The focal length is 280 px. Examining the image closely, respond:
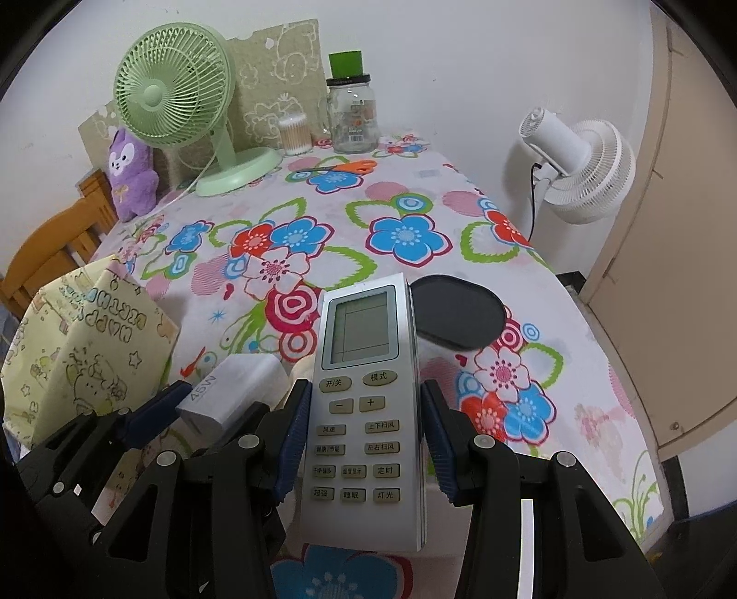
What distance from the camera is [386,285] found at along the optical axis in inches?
5.37

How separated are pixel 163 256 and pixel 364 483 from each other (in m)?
0.374

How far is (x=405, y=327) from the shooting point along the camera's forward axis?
118mm

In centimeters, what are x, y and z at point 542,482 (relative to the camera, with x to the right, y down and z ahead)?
(5.1, 4.9, 6.0)

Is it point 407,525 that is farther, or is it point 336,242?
point 336,242

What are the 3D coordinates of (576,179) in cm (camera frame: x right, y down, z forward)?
(45.4, -29.4, 43.5)

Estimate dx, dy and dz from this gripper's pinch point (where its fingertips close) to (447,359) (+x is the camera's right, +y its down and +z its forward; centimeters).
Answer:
(5.3, -0.8, 5.4)

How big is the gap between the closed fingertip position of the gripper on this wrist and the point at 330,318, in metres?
0.040

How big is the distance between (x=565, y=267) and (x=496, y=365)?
117.1cm

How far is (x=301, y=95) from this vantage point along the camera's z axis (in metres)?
0.433

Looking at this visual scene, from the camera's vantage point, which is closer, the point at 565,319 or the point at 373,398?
the point at 373,398

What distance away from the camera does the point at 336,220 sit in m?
0.296

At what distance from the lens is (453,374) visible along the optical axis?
173mm

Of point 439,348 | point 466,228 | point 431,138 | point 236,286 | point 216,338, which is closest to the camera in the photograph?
point 439,348

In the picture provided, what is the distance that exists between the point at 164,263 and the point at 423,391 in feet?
1.151

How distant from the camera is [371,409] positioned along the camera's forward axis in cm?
10.1

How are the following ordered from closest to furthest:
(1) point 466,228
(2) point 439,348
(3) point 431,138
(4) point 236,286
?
(2) point 439,348, (4) point 236,286, (1) point 466,228, (3) point 431,138

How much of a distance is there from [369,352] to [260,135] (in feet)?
1.917

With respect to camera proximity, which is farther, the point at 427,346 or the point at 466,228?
the point at 466,228

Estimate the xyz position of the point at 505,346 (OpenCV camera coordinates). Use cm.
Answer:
(9.9, 2.2, 18.4)

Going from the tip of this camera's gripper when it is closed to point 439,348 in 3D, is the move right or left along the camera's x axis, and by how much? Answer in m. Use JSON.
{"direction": "right", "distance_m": 0.049}

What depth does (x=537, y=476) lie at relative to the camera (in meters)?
0.062

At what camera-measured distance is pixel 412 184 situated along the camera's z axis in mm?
336

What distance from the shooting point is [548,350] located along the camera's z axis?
6.98 inches

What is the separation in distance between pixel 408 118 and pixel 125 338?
635 mm

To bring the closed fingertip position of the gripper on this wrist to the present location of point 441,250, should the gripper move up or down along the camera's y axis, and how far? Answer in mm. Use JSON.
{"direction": "up", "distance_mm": 96}

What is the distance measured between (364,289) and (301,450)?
0.081 meters
